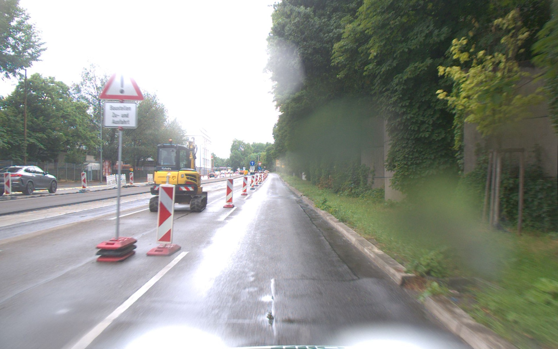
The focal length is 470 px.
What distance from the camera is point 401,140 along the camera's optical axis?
676 inches

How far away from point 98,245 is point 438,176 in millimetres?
11647

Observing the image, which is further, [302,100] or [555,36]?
[302,100]

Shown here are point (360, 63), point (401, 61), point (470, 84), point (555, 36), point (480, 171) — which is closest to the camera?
point (555, 36)

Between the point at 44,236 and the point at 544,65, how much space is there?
10.6m

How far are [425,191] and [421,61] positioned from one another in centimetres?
444

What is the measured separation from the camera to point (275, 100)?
2182 inches

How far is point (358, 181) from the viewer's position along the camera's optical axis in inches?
1046

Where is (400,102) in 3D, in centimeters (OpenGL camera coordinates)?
(407, 231, -1634)

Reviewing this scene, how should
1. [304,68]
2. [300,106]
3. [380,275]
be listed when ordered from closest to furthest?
[380,275] → [304,68] → [300,106]

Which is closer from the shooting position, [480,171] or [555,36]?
[555,36]

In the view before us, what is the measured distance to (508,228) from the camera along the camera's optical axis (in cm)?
1156

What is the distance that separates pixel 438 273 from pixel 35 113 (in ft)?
192

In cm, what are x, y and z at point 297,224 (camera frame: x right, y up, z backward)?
(41, -154, -1434)

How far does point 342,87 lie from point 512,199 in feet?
51.7

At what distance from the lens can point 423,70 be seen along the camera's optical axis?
51.3 ft

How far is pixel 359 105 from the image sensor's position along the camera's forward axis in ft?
129

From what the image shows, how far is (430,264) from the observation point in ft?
21.9

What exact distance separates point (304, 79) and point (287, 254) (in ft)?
48.3

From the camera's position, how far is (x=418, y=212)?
578 inches

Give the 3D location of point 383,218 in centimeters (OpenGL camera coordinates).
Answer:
(272, -120, -1273)

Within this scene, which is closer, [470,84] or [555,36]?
[555,36]

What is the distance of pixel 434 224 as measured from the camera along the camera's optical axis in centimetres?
1152
